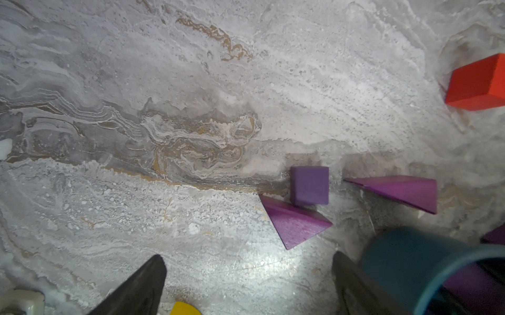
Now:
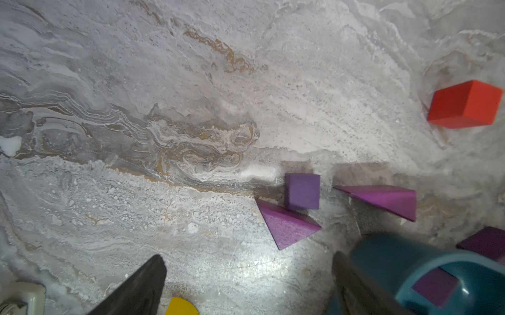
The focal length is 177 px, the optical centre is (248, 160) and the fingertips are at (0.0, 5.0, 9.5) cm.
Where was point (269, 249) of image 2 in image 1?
[276, 249]
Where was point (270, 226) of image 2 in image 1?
[276, 224]
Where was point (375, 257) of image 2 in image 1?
[393, 254]
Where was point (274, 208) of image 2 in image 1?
[279, 204]
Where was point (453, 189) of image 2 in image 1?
[476, 177]
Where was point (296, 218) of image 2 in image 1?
[304, 215]
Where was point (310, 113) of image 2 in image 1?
[316, 100]
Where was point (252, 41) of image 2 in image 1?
[249, 25]
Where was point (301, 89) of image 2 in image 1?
[304, 75]
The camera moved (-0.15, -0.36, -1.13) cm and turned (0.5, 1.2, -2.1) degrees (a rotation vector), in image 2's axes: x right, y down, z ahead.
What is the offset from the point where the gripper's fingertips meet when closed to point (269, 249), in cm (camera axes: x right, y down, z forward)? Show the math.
Match in image 1: (276, 249)
Lens distortion: small
Corrected for the turn = (276, 249) rotated by (-0.5, -1.2, 2.1) degrees = (269, 252)
Disparity in y = 252 − 249 = 3 px, too small to triangulate
Depth ≈ 17.4 cm
Right of the camera ≈ 2.1 cm
Down from the camera ≈ 8.2 cm
From the fingertips = (right, down, depth) − fingertips = (2.1, 8.2, 17.4) − (0.0, 5.0, 9.5) = (2.1, 3.2, 7.9) cm
Between the fingers? no
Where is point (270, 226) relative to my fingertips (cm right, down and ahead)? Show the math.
Match in image 1: (276, 224)
Lens distortion: small
Corrected for the turn = (276, 224) rotated by (-0.5, -1.2, 2.1) degrees = (270, 226)
Disparity in x = 270 − 270 = 0 px, too small to triangulate
Depth ≈ 14.3 cm
Right of the camera ≈ 1.8 cm
Down from the camera ≈ 5.0 cm
From the fingertips = (right, down, depth) − fingertips = (1.8, 5.0, 14.3) − (0.0, 5.0, 9.5) = (1.8, 0.0, 4.8) cm
Between the fingers? no
